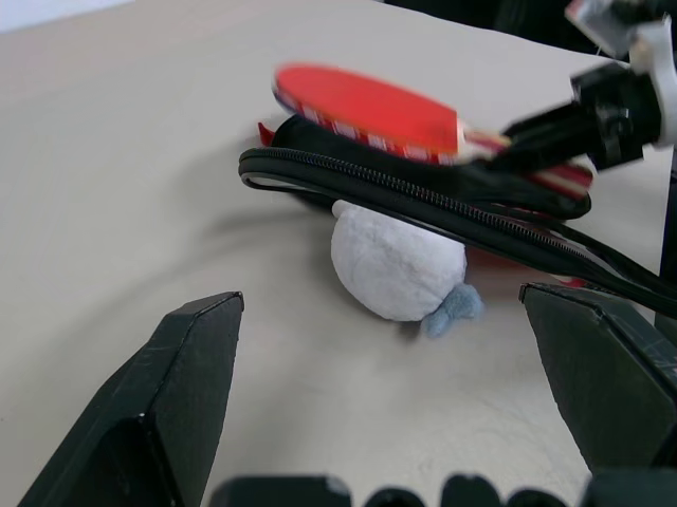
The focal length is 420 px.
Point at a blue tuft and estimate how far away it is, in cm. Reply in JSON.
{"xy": [461, 303], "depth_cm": 18.9}
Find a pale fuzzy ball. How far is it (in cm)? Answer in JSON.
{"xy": [398, 268], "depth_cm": 19.1}
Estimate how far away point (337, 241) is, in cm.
21.2
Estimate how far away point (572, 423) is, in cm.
8.2
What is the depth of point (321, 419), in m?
0.186
